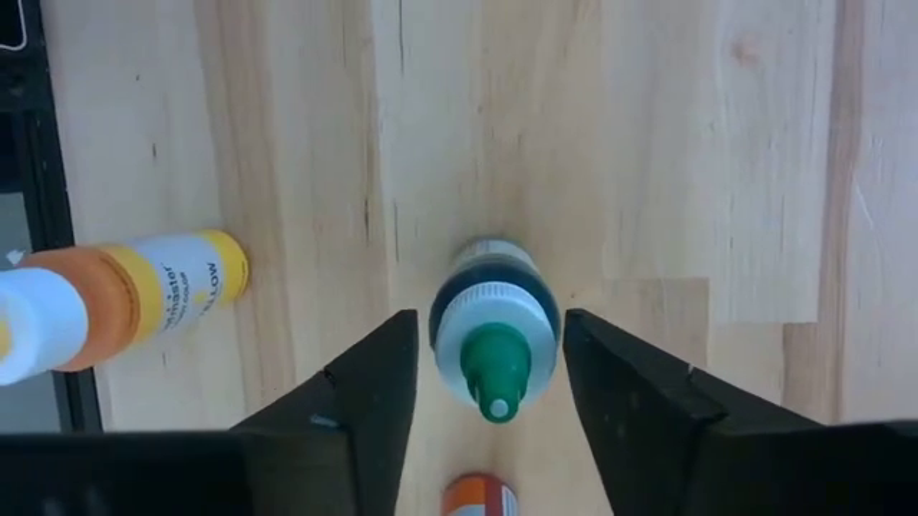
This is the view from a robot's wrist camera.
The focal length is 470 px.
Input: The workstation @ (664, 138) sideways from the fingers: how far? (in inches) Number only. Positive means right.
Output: 2.8
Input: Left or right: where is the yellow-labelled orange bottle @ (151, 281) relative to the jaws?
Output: left
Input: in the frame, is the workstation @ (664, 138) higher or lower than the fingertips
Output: higher
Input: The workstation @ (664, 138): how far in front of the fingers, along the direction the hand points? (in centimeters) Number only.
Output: 9.3
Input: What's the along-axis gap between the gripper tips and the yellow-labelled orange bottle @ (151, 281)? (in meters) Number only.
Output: 0.037
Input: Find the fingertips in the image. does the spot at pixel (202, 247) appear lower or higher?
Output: higher
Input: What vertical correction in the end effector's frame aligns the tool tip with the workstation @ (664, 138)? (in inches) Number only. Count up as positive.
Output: 1.4
